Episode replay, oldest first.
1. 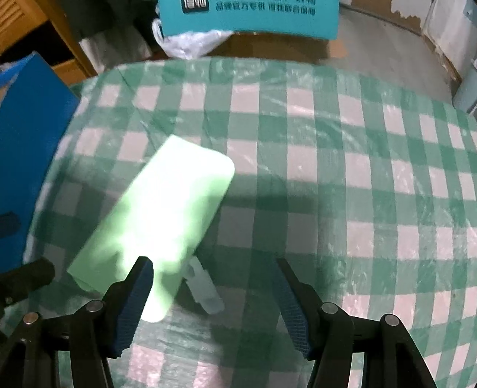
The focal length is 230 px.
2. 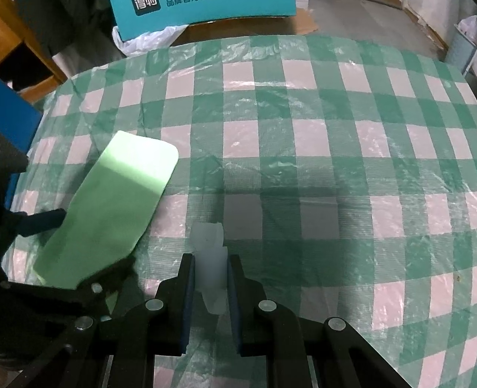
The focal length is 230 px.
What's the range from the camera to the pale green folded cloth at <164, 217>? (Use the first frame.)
7.7 inches

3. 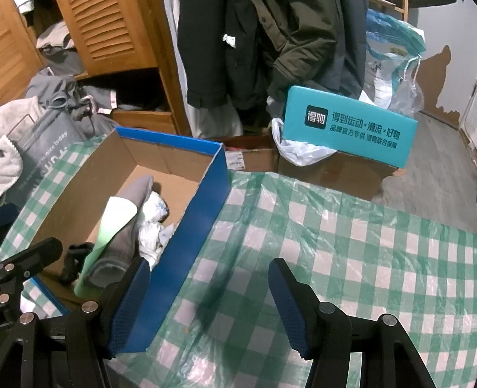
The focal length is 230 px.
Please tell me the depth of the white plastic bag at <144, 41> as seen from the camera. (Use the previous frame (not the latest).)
13.6 inches

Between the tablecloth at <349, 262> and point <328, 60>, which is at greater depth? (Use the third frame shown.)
point <328, 60>

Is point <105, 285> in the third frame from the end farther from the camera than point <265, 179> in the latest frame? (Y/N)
N

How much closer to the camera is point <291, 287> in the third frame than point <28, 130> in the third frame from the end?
3.4 inches

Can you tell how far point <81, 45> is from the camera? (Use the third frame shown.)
23.7 inches

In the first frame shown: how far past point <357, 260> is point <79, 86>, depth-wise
3.1 inches

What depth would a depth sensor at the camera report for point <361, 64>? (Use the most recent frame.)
15.6 inches

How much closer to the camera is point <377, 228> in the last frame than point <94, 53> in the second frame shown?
8.2 inches

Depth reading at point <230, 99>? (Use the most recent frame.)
24.0 inches

